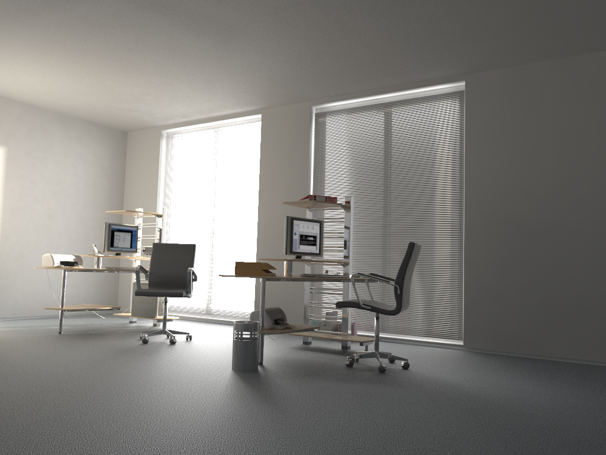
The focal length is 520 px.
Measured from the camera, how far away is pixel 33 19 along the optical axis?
4.78 metres

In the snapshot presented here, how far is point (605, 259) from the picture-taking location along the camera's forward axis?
4923mm

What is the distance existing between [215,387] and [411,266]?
1.92m

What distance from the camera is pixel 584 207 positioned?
5.05m

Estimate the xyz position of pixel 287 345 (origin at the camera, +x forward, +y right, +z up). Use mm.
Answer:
(5482, -164, -1233)

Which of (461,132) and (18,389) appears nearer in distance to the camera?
(18,389)

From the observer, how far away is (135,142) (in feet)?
28.4

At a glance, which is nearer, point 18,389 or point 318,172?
point 18,389

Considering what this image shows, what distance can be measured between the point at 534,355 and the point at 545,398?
1835mm

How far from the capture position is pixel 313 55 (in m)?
5.41

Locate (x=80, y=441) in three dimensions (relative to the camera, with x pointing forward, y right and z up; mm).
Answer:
(2359, -999, -962)

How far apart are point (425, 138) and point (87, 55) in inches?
150

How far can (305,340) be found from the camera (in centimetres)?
561

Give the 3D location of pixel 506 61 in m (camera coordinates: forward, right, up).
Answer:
(5.39, 2.09, 1.71)

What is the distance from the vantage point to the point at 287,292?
6812 mm

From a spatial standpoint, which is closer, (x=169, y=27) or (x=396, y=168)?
(x=169, y=27)

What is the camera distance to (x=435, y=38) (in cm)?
492

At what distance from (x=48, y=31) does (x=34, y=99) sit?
2.46m

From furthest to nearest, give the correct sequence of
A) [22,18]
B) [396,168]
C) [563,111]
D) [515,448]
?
[396,168]
[563,111]
[22,18]
[515,448]

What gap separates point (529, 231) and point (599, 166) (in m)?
0.88

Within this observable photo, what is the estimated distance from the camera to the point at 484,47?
5081 millimetres

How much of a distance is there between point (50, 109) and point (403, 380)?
643 cm

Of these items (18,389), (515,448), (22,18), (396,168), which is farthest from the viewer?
(396,168)
